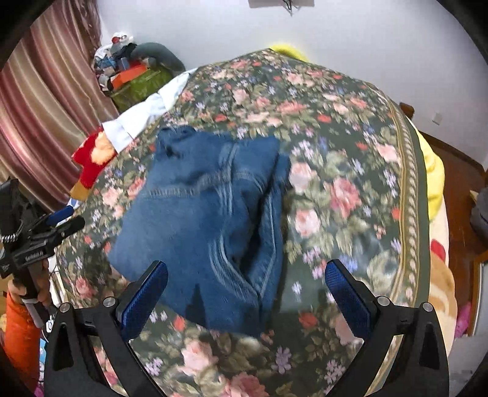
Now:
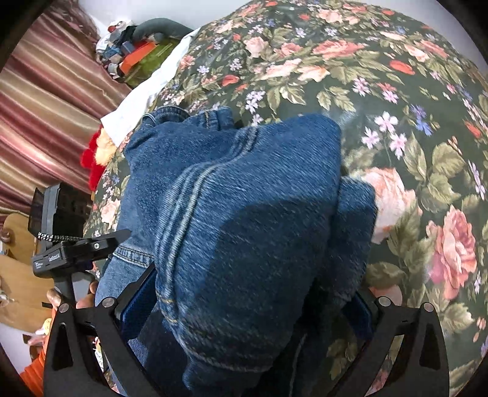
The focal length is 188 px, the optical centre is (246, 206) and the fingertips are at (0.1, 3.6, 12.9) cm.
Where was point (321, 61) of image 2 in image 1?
[280, 115]
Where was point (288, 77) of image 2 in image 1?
[261, 123]
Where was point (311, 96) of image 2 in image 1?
[271, 133]
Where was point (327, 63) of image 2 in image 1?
[282, 117]
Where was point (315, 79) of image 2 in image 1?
[274, 126]
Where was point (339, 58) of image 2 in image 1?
[289, 114]
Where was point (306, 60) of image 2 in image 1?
[271, 114]
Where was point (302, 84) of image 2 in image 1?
[268, 127]
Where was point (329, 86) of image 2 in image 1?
[280, 129]
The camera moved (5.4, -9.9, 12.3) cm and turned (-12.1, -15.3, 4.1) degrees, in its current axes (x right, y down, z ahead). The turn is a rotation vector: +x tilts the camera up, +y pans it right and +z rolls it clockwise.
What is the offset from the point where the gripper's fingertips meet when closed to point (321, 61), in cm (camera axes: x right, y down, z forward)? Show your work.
Match in image 1: (280, 115)
Lens distortion: too large to triangulate
Depth by eye ~ 13.2 cm
Right of the camera ~ 7.3 cm
Down from the camera ~ -14.2 cm
From the fingertips = (right, down, depth) - fingertips = (7.3, -14.2, 13.2) - (0.1, 3.6, 12.9) = (7.2, -17.8, 0.3) cm
Between the fingers? no
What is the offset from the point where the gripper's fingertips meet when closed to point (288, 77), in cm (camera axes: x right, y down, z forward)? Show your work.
Match in image 1: (261, 123)
Lens distortion: too large to triangulate
Depth by eye ~ 13.9 cm
Right of the camera ~ 3.8 cm
Down from the camera ~ -11.7 cm
From the fingertips = (right, down, depth) - fingertips = (3.8, -11.7, 13.9) - (0.1, 3.6, 12.9) = (3.7, -15.3, 1.0) cm
Between the fingers? no
